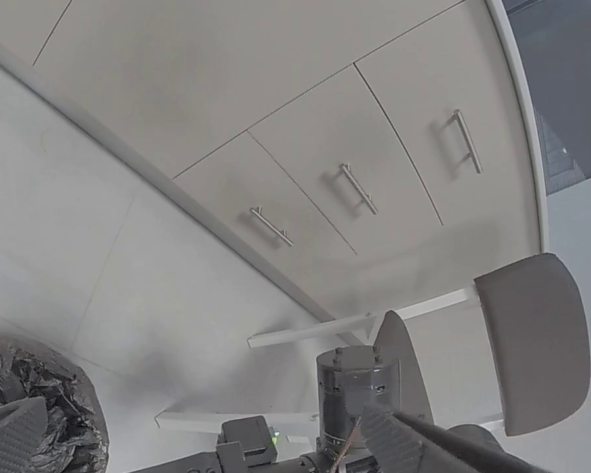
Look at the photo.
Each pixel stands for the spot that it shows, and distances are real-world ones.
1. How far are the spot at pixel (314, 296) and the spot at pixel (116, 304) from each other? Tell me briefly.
My estimate is 0.632 m.
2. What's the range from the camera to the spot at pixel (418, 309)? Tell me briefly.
Around 0.716 m.
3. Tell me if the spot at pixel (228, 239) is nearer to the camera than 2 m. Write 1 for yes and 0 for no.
1
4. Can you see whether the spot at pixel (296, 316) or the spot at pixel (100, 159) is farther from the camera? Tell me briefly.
The spot at pixel (296, 316), it's more distant.
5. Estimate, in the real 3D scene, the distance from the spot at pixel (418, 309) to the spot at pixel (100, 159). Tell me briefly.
It's about 0.770 m.
